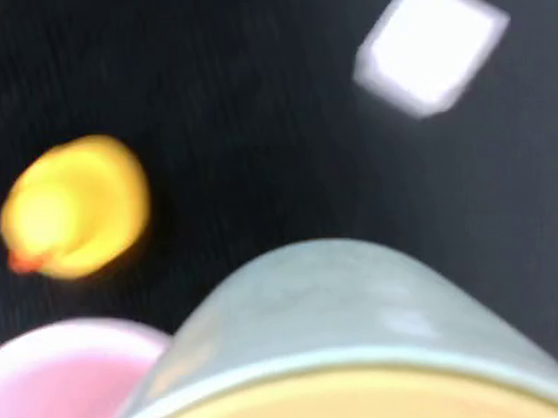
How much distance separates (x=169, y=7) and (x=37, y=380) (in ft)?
0.568

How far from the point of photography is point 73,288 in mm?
359

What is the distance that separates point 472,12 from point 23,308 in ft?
0.769

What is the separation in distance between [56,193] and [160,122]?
0.058m

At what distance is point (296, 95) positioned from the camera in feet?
1.257

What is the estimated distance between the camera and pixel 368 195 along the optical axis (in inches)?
14.67

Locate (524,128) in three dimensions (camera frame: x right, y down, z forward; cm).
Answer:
(10.5, -3.5, 38.2)

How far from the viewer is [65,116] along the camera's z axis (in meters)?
0.376

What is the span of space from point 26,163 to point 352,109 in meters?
0.144

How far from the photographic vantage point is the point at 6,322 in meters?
0.353

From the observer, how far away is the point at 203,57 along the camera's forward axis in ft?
1.264

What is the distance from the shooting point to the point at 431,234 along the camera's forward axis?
1.210ft

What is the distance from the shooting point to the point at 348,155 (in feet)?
1.237

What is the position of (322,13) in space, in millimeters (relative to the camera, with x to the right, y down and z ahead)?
(19, -87, 392)

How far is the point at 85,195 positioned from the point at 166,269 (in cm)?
4.6

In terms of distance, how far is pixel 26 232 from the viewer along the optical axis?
13.54 inches

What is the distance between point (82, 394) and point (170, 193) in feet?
0.302

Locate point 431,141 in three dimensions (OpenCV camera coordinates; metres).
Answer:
(0.066, -0.029, 0.380)
